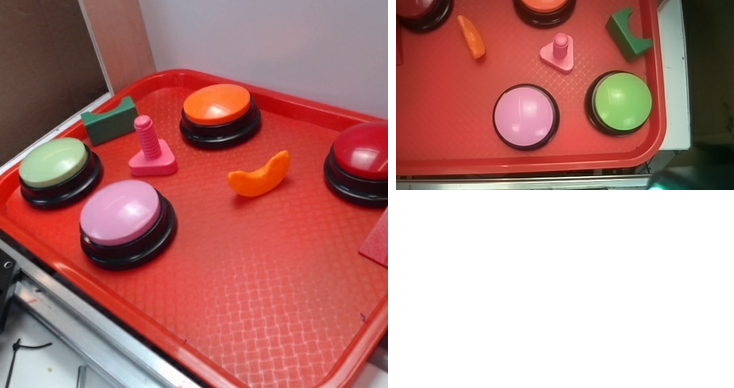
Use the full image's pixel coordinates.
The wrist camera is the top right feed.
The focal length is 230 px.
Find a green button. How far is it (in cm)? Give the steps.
Pixel: (621, 101)
Edges: (621, 72), (621, 135)
Size in pixels = 135 − 72 = 63 px
Physical size ≈ 7.7 cm
Depth = focal length × physical size ÷ size in pixels = 230 × 7.7 ÷ 63 = 28.1 cm
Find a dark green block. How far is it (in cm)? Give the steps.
Pixel: (628, 35)
Edges: (614, 13), (641, 54)
Size in pixels = √((641 − 614)² + (54 − 13)²) = 49 px
Physical size ≈ 6.2 cm
Depth = focal length × physical size ÷ size in pixels = 230 × 6.2 ÷ 49 = 29.1 cm
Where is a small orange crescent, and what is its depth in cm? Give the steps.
Pixel: (473, 37)
Edges: (463, 16), (481, 57)
Size in pixels = √((481 − 463)² + (57 − 16)²) = 45 px
Physical size ≈ 5.8 cm
Depth = focal length × physical size ÷ size in pixels = 230 × 5.8 ÷ 45 = 29.6 cm
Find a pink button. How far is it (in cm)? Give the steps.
Pixel: (526, 116)
Edges: (493, 117), (558, 117)
Size in pixels = 558 − 493 = 65 px
Physical size ≈ 7.6 cm
Depth = focal length × physical size ÷ size in pixels = 230 × 7.6 ÷ 65 = 26.9 cm
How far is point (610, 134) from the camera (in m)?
0.296
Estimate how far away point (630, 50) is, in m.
0.293
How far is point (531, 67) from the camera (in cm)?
30.3
